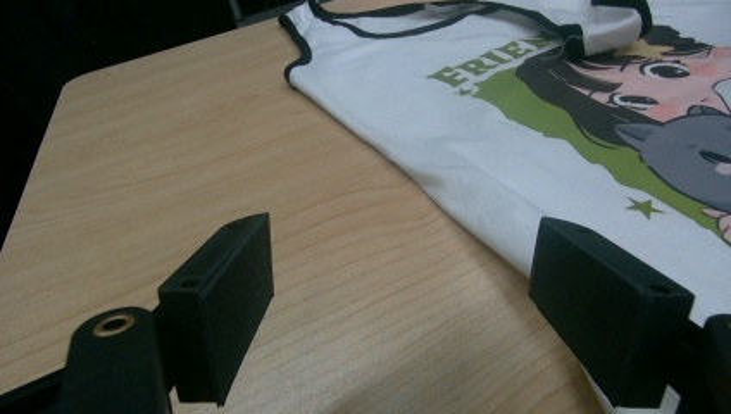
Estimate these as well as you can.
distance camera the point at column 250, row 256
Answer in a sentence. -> The point at column 250, row 256 appears at a camera distance of 8.6 cm.
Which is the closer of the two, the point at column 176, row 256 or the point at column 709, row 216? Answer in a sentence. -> Measured from the camera, the closer of the point at column 176, row 256 and the point at column 709, row 216 is the point at column 709, row 216.
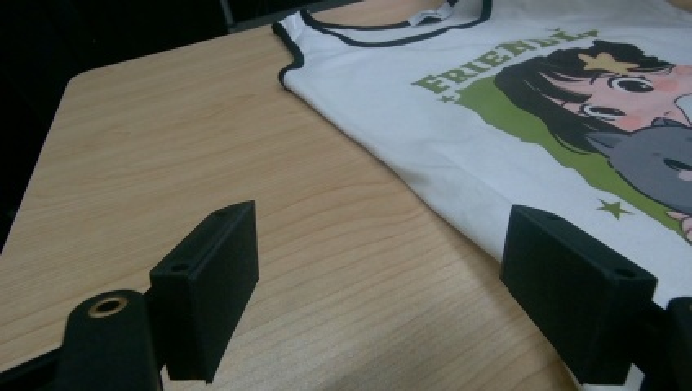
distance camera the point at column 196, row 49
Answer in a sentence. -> The point at column 196, row 49 appears at a camera distance of 40.8 cm.
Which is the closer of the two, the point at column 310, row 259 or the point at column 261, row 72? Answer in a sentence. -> Measured from the camera, the closer of the point at column 310, row 259 and the point at column 261, row 72 is the point at column 310, row 259.
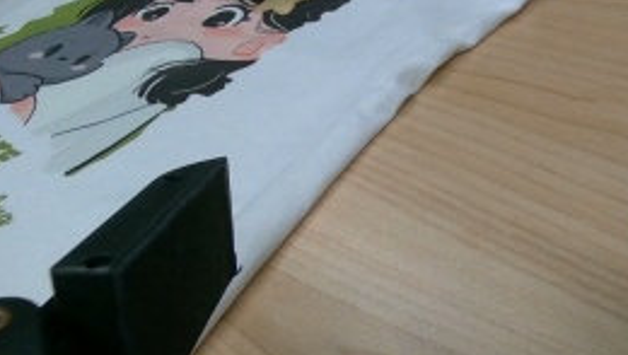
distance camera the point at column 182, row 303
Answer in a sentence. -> The point at column 182, row 303 appears at a camera distance of 8.2 cm.
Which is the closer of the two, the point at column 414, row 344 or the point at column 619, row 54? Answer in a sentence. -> Measured from the camera, the closer of the point at column 414, row 344 and the point at column 619, row 54 is the point at column 414, row 344.
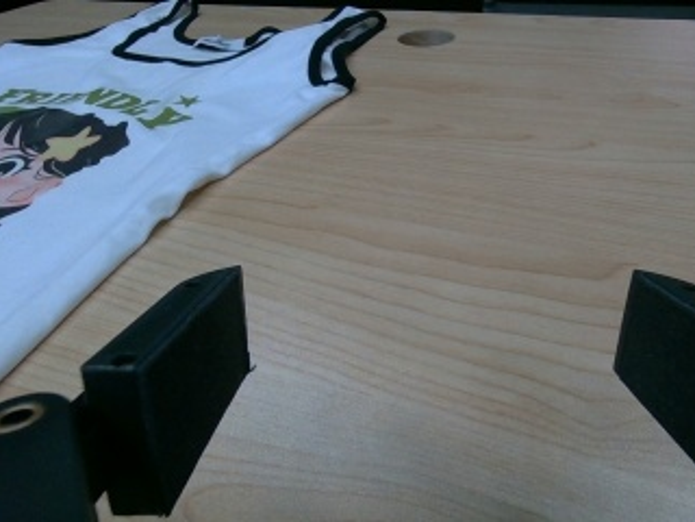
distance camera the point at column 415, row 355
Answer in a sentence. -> The point at column 415, row 355 appears at a camera distance of 15.2 cm.
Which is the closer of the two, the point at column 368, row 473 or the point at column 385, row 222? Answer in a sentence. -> Measured from the camera, the closer of the point at column 368, row 473 and the point at column 385, row 222 is the point at column 368, row 473.
